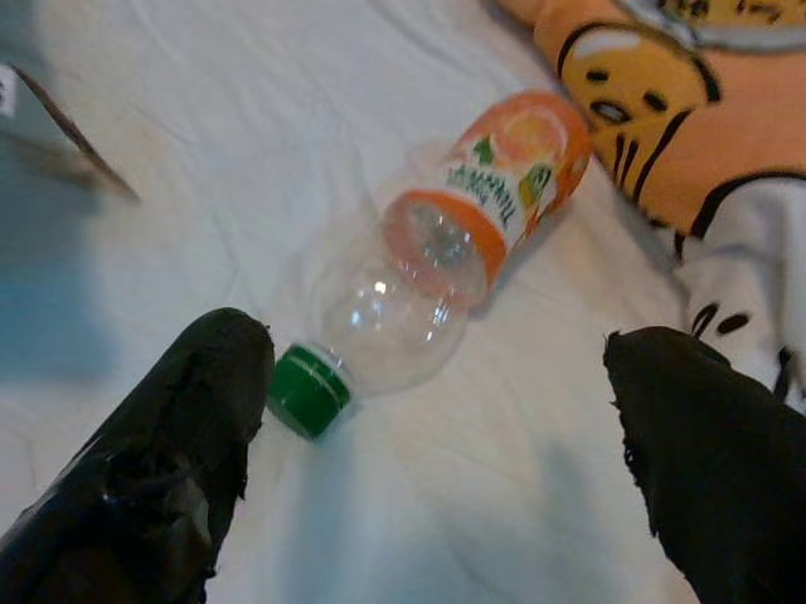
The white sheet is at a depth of 28.4 cm.
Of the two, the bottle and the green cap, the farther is the bottle.
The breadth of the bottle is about 5.5 cm.
